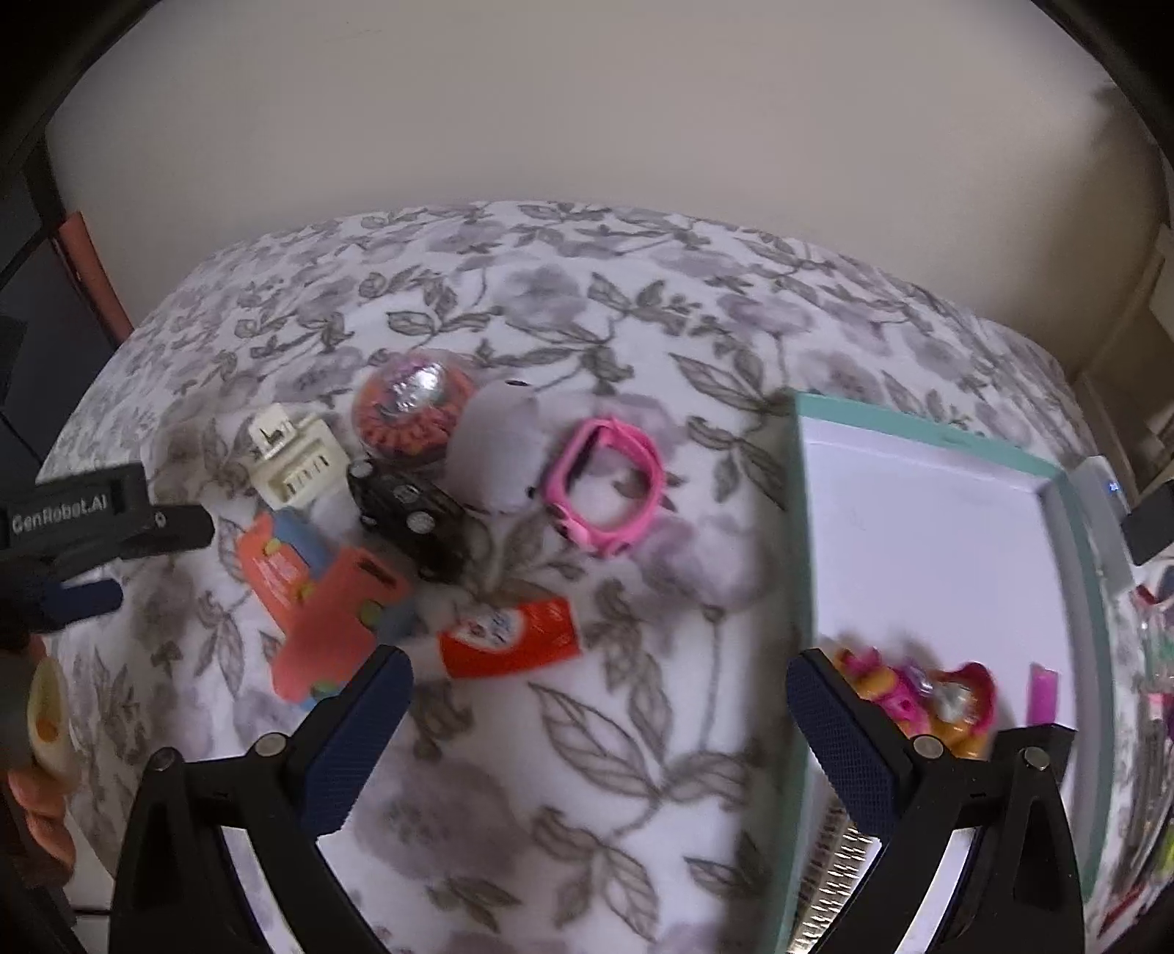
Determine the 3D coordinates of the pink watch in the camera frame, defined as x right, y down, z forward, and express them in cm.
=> (0.1, -4.0, 21.0)
